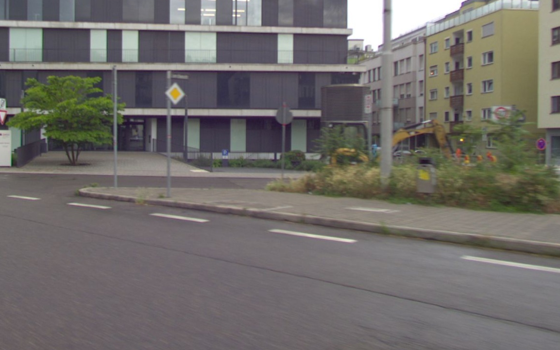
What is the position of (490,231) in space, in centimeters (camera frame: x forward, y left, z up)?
(882, -341, -87)

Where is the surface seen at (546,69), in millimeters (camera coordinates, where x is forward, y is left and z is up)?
(44053, -21938, 8703)

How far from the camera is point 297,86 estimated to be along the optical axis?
4026 centimetres

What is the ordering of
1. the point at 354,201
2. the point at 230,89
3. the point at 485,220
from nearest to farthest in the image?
1. the point at 485,220
2. the point at 354,201
3. the point at 230,89

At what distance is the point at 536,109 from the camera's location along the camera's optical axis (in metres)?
50.8

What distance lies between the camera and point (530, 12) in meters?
50.1

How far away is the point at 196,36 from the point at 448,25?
104ft

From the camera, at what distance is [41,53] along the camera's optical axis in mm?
37701

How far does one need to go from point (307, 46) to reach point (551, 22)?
19.8 meters

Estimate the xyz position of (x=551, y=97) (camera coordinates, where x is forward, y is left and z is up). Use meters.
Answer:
(43.85, -22.14, 6.39)

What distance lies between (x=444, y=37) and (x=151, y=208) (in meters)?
54.3

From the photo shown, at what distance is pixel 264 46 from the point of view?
138 ft

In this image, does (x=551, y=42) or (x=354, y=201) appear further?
(x=551, y=42)

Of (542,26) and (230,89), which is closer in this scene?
(230,89)

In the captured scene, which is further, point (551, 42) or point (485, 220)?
point (551, 42)

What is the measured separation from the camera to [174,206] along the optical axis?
37.3 ft

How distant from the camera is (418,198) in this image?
44.0 feet

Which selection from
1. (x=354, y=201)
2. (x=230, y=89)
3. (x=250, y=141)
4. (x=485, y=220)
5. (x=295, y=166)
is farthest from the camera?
(x=250, y=141)

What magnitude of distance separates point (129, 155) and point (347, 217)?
33164 millimetres

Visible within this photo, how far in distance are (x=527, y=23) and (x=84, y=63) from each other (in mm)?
41887

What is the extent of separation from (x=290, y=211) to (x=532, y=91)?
155ft

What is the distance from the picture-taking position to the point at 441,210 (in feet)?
40.1

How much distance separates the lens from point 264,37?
42.0m
